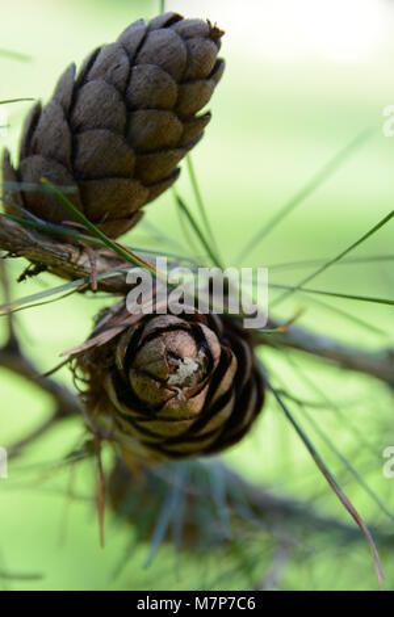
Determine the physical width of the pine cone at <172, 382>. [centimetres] 2.2 centimetres
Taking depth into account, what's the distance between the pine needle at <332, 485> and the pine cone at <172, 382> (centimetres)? 2.2 centimetres
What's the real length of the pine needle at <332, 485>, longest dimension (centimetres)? 2.7 centimetres
